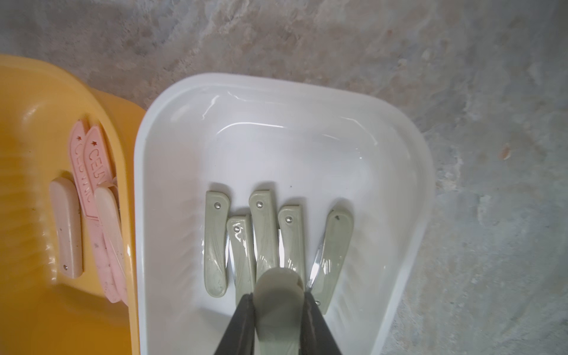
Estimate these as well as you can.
[INFO] the point at column 460, row 128 depth (from camera): 15.5 cm
[INFO] the point at column 430, row 304 or the point at column 158, row 181 farther away: the point at column 430, row 304
[INFO] nearer of the point at column 430, row 261 and the point at column 75, row 291: the point at column 430, row 261
[INFO] distance from camera to the point at column 458, row 19: 14.0 cm
[INFO] the point at column 430, row 261 → the point at column 480, row 299 length: 6.0 cm
